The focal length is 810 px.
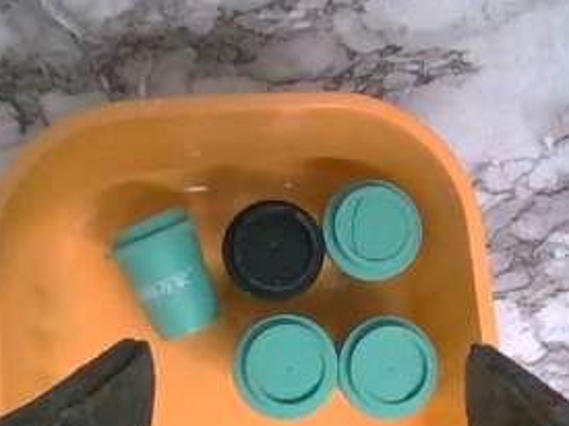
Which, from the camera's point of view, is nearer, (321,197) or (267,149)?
(267,149)

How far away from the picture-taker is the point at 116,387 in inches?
5.26

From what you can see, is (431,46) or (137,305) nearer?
(137,305)

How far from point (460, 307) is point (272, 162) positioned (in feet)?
0.299

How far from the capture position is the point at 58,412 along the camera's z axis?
108mm

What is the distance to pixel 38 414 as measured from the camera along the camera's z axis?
106mm

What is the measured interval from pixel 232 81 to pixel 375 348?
0.129m

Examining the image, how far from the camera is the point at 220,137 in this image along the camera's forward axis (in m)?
0.289

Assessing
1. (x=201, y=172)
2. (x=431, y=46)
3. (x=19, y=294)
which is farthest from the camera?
(x=431, y=46)

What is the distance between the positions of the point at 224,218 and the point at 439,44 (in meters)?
0.123

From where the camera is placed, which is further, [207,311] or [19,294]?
[207,311]

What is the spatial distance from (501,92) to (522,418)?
0.851ft

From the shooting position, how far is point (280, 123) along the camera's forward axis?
0.281 m

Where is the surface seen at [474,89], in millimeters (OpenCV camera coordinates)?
(83, -53, 354)

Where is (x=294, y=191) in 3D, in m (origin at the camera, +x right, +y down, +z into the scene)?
(0.004, -0.008, 0.326)

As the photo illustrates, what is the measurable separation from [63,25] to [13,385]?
0.501 feet

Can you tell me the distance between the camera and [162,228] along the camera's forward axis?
28.9 centimetres

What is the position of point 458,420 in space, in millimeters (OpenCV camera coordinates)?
(62, 75, 285)

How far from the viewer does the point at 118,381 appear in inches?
5.32

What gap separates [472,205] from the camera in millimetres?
274

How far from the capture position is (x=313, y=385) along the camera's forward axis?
27.7cm

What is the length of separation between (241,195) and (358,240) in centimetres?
5.9

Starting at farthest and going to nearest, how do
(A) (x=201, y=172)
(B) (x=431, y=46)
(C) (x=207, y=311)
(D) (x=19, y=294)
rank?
(B) (x=431, y=46)
(A) (x=201, y=172)
(C) (x=207, y=311)
(D) (x=19, y=294)
